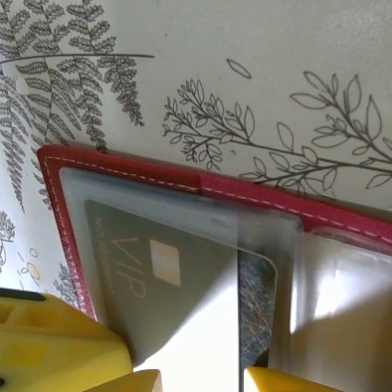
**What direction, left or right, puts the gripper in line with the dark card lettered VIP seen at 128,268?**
Left.

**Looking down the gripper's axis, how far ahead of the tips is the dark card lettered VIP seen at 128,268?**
~2.5 cm.

